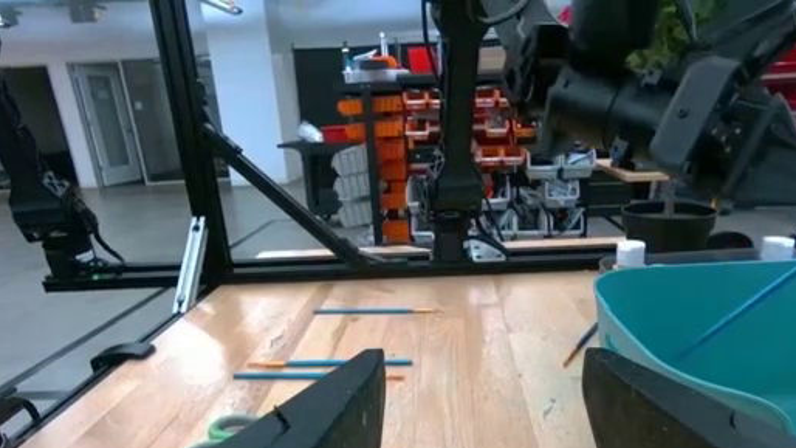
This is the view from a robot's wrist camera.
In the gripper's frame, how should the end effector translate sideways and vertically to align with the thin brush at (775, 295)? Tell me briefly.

Shift 23.7 cm right and 8.0 cm down.

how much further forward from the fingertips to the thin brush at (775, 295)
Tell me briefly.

24.1 cm along the approach axis.

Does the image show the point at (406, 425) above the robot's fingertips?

No.

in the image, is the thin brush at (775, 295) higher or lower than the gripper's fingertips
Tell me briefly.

The thin brush at (775, 295) is higher in the image.

